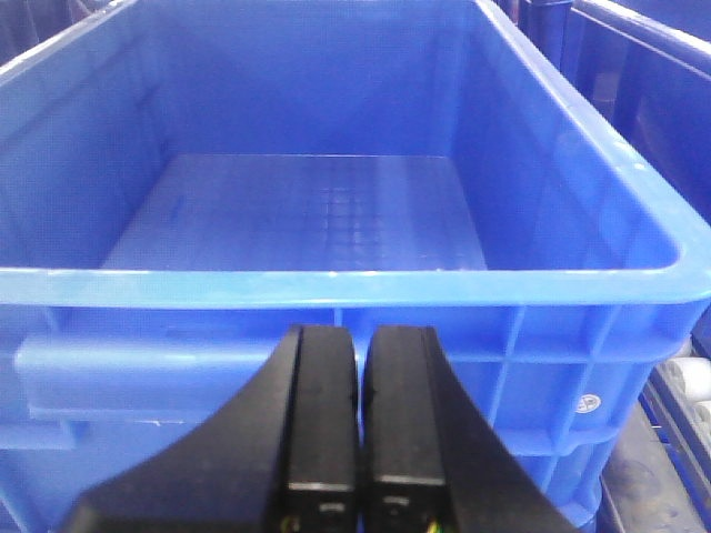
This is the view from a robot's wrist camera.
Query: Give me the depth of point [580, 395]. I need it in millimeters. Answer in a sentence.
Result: The estimated depth of point [580, 395] from the camera is 193 millimeters.
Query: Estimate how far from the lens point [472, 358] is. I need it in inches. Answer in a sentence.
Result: The distance from the camera to point [472, 358] is 7.0 inches.
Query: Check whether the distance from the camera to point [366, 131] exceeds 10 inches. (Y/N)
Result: Y
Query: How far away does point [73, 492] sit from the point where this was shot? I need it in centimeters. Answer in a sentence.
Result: In camera coordinates, point [73, 492] has a depth of 23.1 centimeters.
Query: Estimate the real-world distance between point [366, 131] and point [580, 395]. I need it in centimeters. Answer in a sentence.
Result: Going straight from point [366, 131] to point [580, 395] covers 40.9 centimeters.
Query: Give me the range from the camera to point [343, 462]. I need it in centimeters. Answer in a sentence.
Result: From the lens, point [343, 462] is about 7.9 centimeters away.
